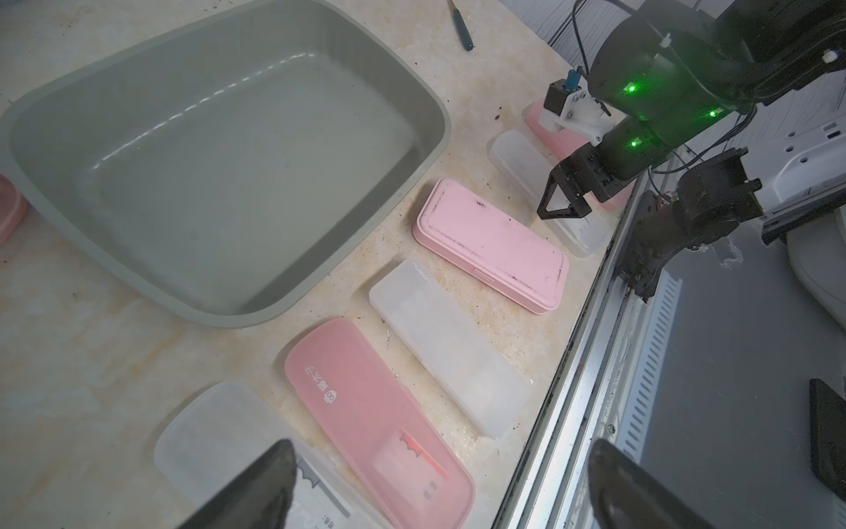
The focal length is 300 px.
How far must the end effector move forward until its tips are level with the pink case at pixel (462, 228)? Reply in plain English.
I'd say 276 mm.
Check whether the end effector's approach axis comes within 30 mm of the pink case at pixel (462, 228).
No
